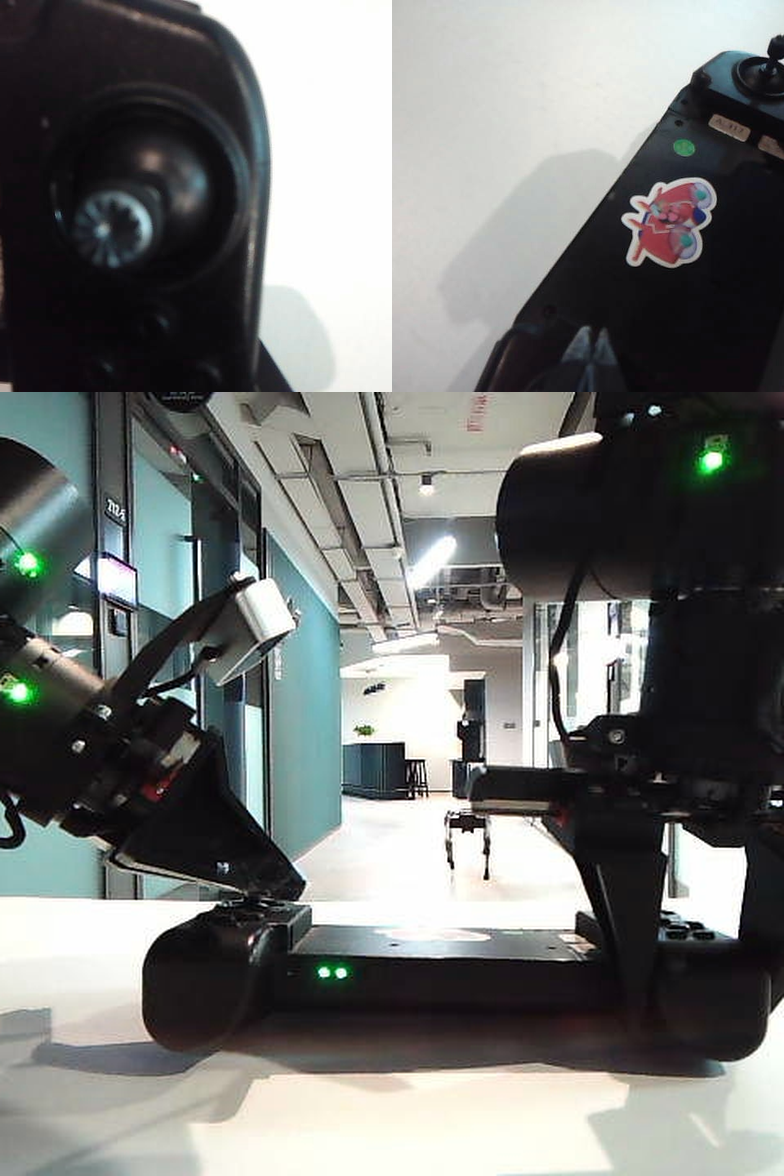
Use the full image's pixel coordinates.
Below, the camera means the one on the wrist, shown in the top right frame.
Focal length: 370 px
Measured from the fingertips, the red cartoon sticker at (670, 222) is 65 millimeters away.
